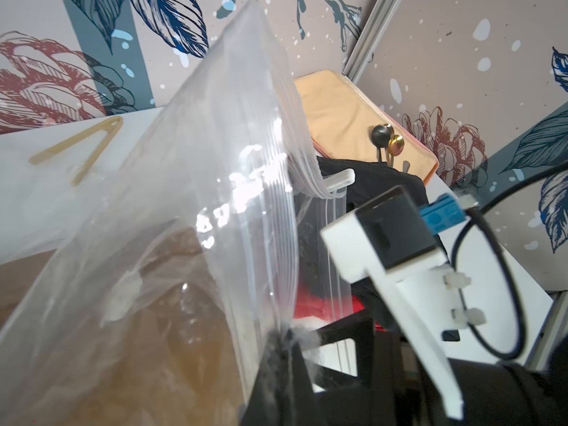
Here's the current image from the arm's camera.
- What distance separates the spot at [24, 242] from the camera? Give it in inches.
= 11.5
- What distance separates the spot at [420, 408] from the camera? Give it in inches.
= 4.0
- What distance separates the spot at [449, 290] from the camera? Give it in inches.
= 4.9
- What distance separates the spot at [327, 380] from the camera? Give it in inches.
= 7.0
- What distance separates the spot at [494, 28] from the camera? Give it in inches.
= 18.8
